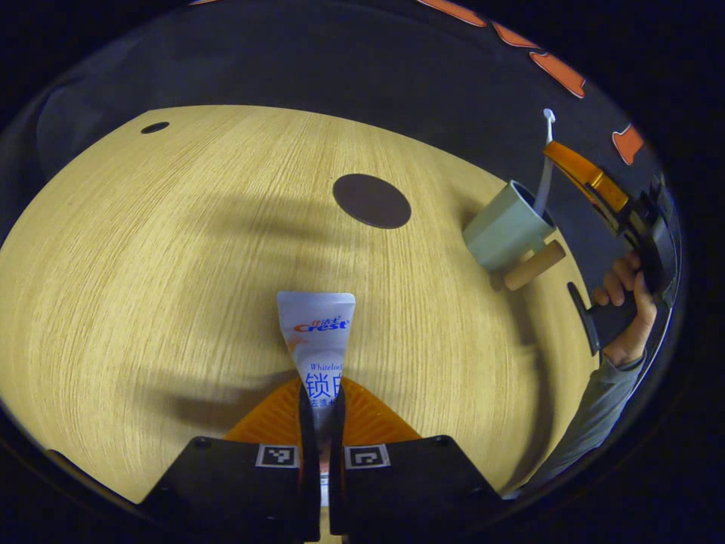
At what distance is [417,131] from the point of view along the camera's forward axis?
0.438 m

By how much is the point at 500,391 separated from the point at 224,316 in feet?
0.884

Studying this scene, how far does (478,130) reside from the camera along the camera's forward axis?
14.83 inches

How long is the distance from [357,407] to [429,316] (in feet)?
0.435

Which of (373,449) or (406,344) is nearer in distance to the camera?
(373,449)

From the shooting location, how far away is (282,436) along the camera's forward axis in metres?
0.064

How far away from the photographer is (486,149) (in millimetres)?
410

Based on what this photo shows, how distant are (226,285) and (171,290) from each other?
45mm

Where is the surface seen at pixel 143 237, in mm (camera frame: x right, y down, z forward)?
(-185, -36, 142)

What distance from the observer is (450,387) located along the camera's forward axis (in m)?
0.177

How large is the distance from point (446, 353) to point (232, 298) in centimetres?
18.1

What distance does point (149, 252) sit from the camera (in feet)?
0.457

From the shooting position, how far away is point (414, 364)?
0.177 m

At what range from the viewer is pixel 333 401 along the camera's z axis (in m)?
0.090

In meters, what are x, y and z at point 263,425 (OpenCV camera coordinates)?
(-0.035, 0.067, 0.069)

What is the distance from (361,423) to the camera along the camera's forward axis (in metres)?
0.077

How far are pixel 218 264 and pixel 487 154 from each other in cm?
54.9

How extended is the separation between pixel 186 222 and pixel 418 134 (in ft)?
1.619

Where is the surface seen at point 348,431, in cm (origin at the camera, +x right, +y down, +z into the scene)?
(-0.2, 6.6, 7.1)
